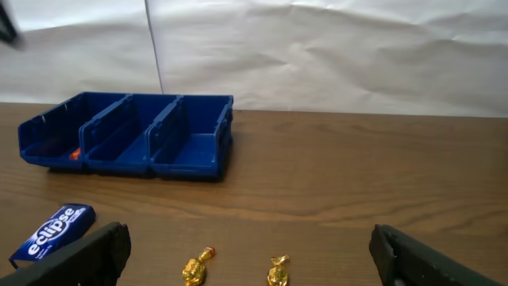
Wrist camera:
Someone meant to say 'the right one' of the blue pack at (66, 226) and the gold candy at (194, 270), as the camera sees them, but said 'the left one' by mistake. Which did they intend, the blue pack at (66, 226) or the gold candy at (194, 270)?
the gold candy
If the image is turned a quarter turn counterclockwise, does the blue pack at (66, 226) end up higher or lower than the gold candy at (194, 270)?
lower
